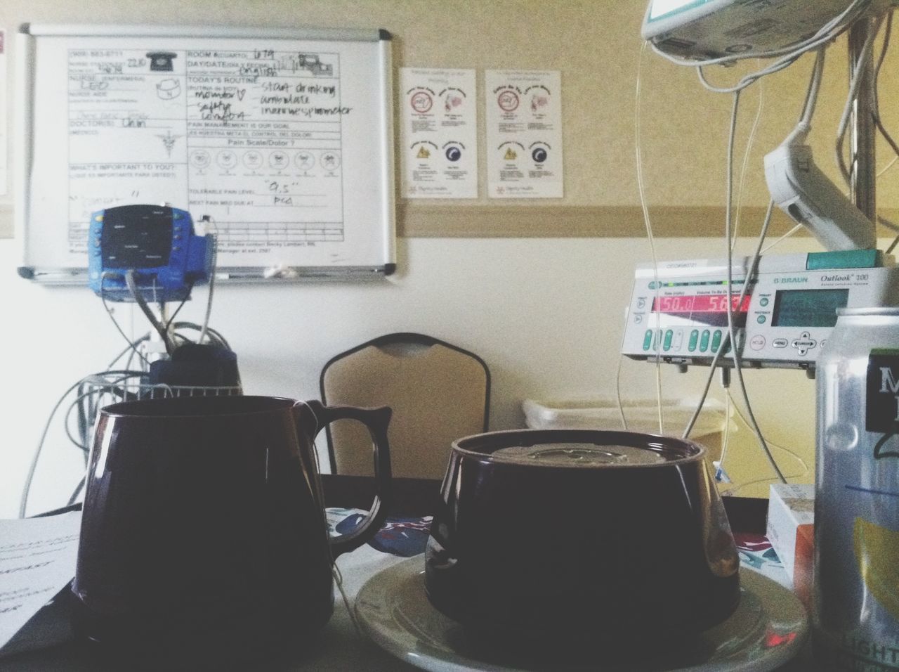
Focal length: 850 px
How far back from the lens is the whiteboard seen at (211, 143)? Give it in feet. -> about 6.8 ft
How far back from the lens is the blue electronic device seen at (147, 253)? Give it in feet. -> about 5.3 ft
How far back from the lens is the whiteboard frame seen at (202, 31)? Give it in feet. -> about 6.7 ft
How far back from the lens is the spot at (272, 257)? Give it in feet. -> about 6.8 ft
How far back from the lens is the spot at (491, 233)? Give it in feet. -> about 6.9 ft
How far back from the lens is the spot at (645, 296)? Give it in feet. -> about 4.4 ft
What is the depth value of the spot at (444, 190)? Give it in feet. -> about 6.9 ft
